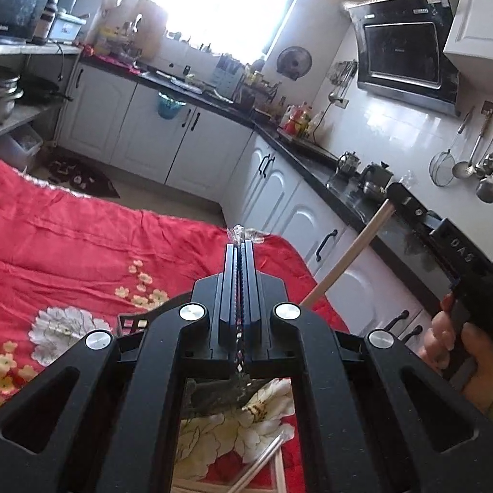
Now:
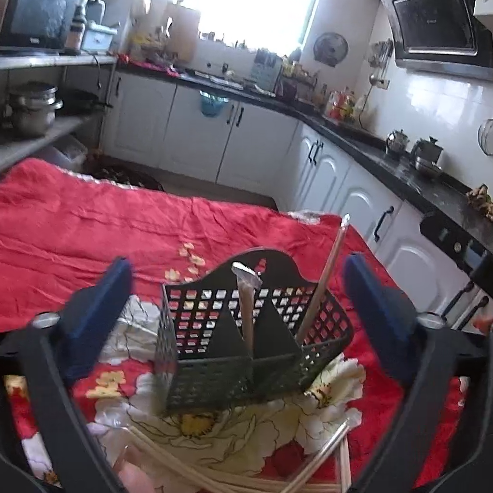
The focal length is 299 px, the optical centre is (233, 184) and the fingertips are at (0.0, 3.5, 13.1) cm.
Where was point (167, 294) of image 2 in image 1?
[121, 323]
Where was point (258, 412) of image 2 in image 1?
[201, 425]
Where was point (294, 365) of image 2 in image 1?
[233, 387]
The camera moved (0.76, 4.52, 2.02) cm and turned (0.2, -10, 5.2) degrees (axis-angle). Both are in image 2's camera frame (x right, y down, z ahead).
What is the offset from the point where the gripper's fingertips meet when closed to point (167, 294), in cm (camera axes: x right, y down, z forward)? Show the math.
Match in image 1: (121, 323)
Lens distortion: too large to triangulate
Estimated depth ≈ 23.2 cm
Right of the camera ≈ -5.5 cm
Down from the camera ≈ 9.2 cm
Offset = (right, down, depth) - fingertips = (-5.5, 9.2, 23.2) - (0.0, 3.5, 13.1) = (-5.5, 5.7, 10.1) cm
If I closed now, would that point be between the fingertips? no
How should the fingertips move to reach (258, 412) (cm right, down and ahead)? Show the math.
Match in image 1: (201, 425)
Lens distortion: too large to triangulate
Estimated depth ≈ 23.4 cm
Right of the camera ≈ 2.5 cm
Down from the camera ≈ 22.9 cm
Offset = (right, down, depth) - fingertips = (2.5, 22.9, 23.4) - (0.0, 3.5, 13.1) = (2.5, 19.4, 10.3) cm
If I closed now, would that point be between the fingertips? no
